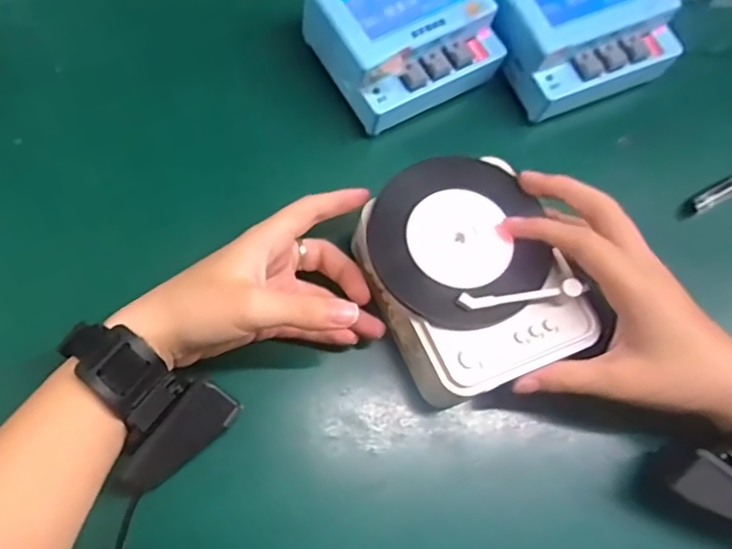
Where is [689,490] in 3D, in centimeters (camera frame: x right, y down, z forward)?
(16.6, 11.5, 33.1)

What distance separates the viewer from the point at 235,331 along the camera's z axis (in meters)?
0.28

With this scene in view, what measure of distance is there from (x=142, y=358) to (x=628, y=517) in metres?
0.30

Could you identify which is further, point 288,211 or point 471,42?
point 471,42

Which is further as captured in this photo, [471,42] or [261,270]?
[471,42]

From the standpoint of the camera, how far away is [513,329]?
33.7 cm

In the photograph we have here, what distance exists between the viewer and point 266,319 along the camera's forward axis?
285 mm

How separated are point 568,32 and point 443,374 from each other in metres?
0.24

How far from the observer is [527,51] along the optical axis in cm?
42.3

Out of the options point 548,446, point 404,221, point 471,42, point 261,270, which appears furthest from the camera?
point 471,42

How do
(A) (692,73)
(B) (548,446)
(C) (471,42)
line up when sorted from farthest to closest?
(A) (692,73)
(C) (471,42)
(B) (548,446)

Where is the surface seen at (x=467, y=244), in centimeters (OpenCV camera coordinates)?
(5.4, -1.5, 35.0)

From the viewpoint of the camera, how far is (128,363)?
27.6 centimetres

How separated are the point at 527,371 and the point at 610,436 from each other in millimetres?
87

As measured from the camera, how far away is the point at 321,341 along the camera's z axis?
353 millimetres

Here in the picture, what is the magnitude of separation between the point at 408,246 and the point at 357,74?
0.13m

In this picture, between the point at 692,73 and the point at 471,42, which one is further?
the point at 692,73

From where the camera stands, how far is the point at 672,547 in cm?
35.8

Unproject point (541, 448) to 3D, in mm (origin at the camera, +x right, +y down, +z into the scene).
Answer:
(108, 112, 386)

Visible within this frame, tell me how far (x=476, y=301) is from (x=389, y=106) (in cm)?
14.7

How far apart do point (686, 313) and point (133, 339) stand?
0.28 m

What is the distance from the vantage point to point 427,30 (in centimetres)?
40.1

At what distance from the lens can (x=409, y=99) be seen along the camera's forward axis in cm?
40.8
